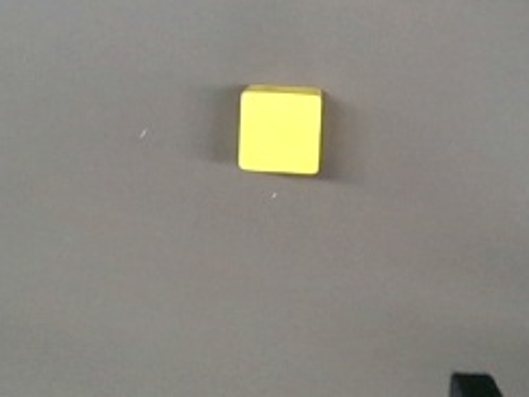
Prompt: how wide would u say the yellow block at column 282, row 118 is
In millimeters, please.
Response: 48

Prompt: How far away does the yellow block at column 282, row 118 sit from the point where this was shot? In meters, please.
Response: 0.522

